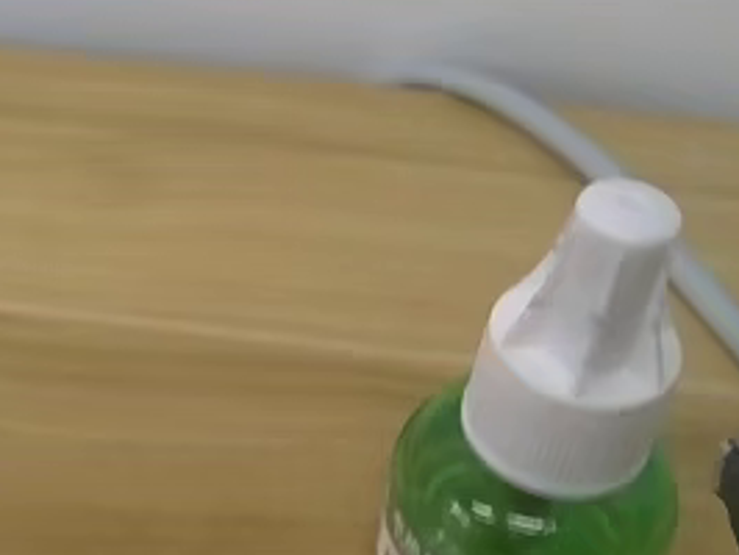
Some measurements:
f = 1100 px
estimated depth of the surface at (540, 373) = 6 in.
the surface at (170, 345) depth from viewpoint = 9 in.
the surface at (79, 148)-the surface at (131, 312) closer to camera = The surface at (131, 312).
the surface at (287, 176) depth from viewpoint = 11 in.
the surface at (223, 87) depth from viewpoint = 12 in.
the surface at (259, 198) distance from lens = 11 in.
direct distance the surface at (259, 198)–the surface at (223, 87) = 2 in.
